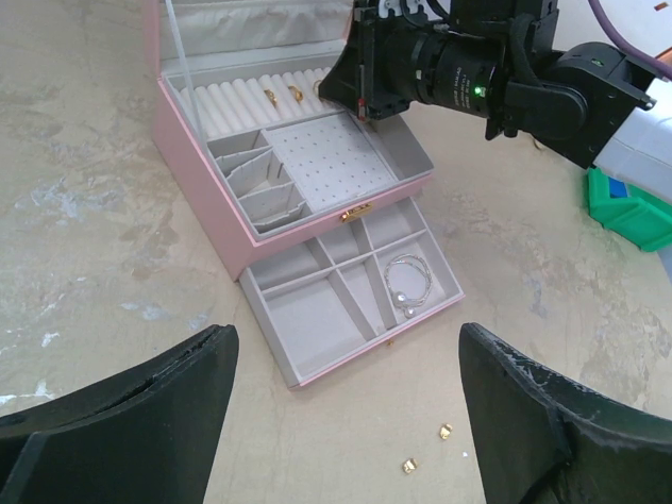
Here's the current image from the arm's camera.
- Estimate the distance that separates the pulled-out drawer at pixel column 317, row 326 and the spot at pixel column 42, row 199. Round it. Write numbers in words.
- Twenty-six centimetres
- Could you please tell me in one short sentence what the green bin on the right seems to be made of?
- It seems to be made of plastic.
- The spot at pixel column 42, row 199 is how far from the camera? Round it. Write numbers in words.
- Forty centimetres
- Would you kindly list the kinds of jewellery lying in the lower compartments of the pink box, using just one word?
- Bracelet
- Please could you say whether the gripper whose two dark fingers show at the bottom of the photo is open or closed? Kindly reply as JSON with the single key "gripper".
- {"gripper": "open"}
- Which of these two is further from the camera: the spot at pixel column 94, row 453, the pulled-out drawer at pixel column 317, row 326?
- The pulled-out drawer at pixel column 317, row 326
